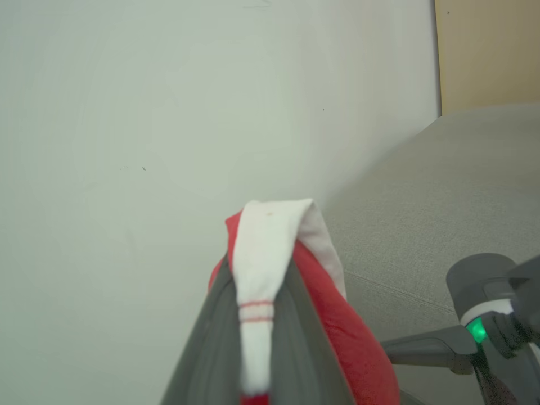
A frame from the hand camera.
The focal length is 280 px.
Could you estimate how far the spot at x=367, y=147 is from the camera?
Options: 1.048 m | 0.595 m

1.048 m

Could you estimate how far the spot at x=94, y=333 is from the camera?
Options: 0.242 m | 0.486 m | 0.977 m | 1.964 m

0.486 m

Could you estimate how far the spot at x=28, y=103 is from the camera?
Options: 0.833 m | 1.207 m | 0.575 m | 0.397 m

0.397 m

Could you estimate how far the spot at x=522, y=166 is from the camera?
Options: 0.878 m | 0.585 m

0.585 m

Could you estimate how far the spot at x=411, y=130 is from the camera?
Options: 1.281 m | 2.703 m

1.281 m

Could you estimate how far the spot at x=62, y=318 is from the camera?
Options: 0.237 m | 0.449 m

0.449 m

